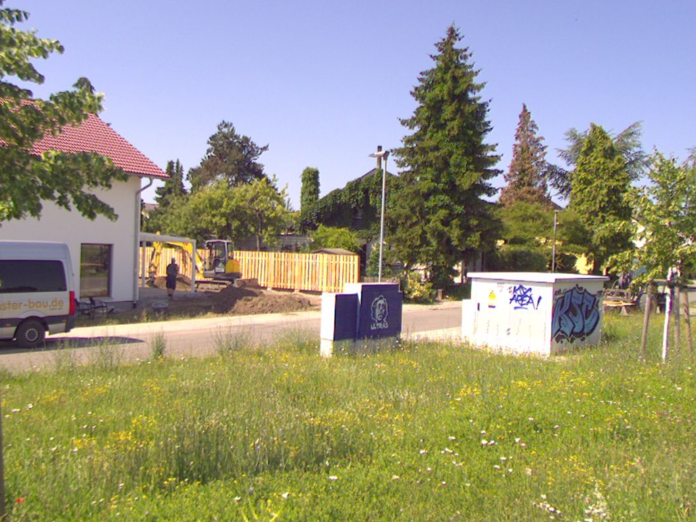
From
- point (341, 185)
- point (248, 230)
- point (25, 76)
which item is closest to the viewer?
point (25, 76)

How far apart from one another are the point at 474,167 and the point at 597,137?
66.1 ft

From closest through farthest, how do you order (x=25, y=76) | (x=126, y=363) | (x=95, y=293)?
(x=25, y=76), (x=126, y=363), (x=95, y=293)

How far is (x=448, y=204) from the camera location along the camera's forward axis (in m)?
34.5

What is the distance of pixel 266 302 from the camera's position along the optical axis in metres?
26.7

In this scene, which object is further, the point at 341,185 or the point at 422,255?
the point at 341,185

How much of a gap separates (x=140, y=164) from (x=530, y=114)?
116 ft

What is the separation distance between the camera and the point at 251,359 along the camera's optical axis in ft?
38.9

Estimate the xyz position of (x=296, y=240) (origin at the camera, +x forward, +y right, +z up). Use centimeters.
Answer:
(3959, -306, 119)

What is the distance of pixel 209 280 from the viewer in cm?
3404

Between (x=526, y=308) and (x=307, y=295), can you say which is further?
(x=307, y=295)

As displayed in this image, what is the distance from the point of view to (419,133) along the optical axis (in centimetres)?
3588

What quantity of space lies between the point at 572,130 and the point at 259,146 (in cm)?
2796

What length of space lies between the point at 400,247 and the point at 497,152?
261 inches

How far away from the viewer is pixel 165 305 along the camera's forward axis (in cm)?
2526

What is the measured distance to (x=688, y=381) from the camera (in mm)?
8080

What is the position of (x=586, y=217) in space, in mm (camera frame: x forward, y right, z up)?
(49443, 16517, 2925)

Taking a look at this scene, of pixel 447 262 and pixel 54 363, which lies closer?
pixel 54 363

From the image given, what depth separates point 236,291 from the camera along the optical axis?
28766 millimetres

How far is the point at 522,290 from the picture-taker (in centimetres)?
1757

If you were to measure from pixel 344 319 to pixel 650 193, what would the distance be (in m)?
6.40

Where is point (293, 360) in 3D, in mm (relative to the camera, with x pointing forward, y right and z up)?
(12322, -1019, -1759)

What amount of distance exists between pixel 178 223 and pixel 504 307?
24.8 meters
